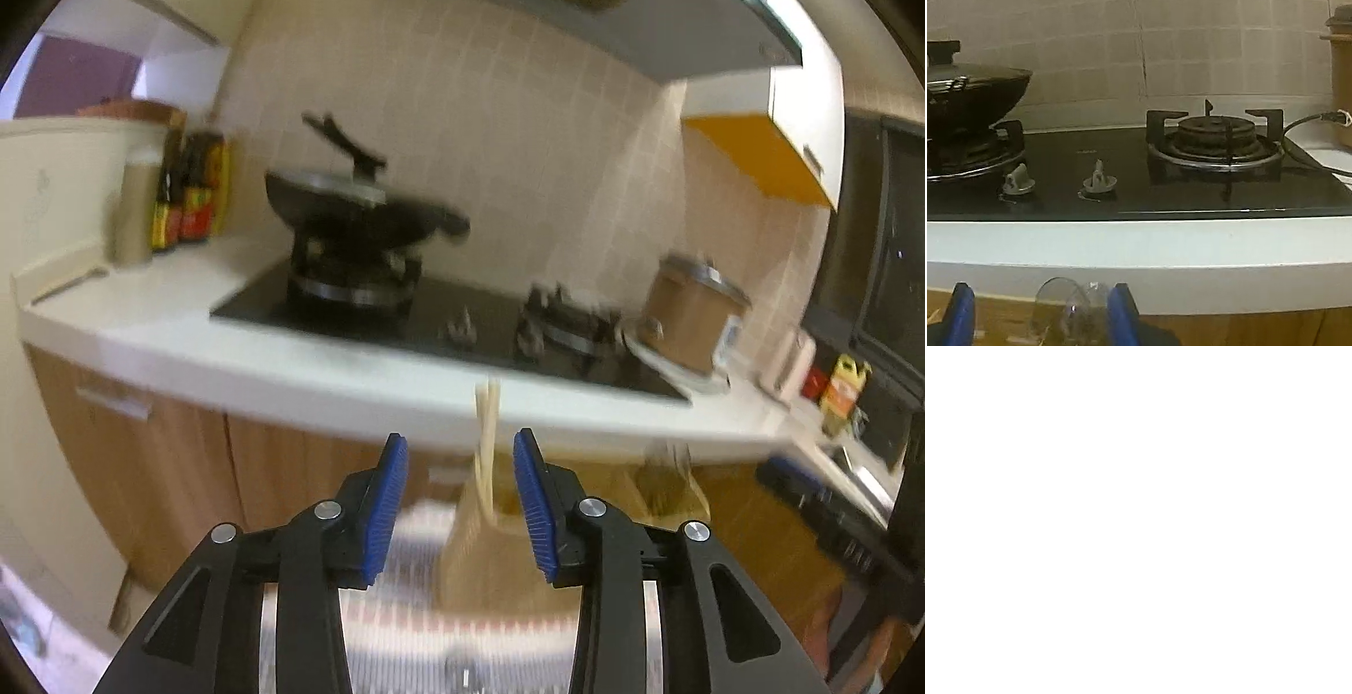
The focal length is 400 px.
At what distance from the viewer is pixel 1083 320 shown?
0.20 m

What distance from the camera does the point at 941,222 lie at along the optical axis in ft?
1.36

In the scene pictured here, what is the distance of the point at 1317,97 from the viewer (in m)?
0.86

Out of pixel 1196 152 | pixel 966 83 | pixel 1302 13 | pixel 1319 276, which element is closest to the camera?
pixel 1319 276

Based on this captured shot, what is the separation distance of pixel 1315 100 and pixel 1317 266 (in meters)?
0.65

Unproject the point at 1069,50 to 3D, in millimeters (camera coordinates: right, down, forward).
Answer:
(-146, -276, 847)

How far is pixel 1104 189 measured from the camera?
45.2cm

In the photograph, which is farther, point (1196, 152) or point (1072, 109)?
point (1072, 109)

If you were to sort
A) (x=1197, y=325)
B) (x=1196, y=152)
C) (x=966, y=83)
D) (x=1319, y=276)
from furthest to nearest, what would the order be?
(x=1196, y=152) > (x=966, y=83) > (x=1197, y=325) > (x=1319, y=276)

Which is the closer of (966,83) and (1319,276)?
(1319,276)

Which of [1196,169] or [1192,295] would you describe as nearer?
[1192,295]

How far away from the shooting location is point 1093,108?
0.89 metres

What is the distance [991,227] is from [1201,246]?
0.22 m

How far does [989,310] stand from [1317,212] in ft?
1.13

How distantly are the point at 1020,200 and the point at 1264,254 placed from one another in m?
0.28

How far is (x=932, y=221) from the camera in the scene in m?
0.43

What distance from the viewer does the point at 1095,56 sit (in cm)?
85.1

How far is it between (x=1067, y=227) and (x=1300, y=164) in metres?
0.35

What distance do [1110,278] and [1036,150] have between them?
40.7 centimetres

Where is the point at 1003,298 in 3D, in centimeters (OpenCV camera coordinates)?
(-8.2, 7.8, 22.4)

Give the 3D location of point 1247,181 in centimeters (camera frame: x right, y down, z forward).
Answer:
(13.8, 0.8, 49.2)

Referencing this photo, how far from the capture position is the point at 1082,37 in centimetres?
83.8

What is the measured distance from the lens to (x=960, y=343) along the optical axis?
0.285 ft
